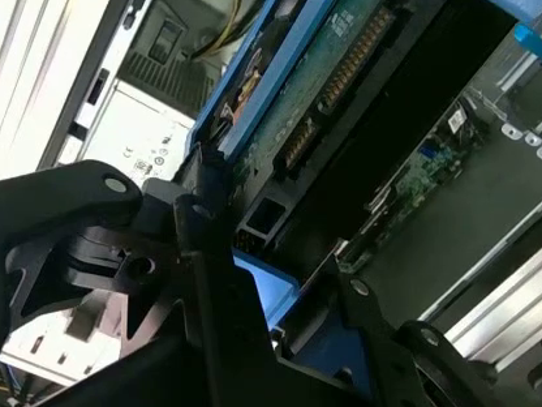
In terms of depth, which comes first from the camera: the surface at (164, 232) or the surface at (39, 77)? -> The surface at (164, 232)
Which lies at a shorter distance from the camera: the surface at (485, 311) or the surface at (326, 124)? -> The surface at (326, 124)
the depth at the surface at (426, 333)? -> Approx. 12.5 cm
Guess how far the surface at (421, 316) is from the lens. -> Approx. 45.3 cm
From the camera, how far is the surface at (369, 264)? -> Approx. 60.1 cm
